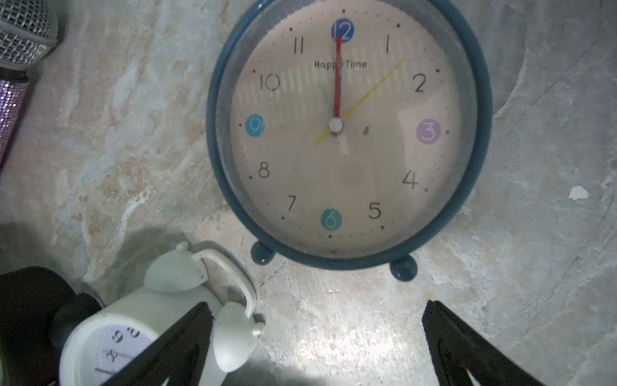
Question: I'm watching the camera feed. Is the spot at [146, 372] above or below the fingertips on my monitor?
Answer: below

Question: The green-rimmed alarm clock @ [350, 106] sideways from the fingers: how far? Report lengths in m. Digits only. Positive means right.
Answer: 0.019

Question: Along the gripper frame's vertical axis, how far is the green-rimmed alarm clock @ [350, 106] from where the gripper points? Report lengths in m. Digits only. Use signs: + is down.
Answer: -0.073

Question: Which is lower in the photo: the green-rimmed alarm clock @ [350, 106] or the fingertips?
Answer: the fingertips

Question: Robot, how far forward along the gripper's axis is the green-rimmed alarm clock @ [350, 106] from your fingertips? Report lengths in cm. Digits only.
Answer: 6.3

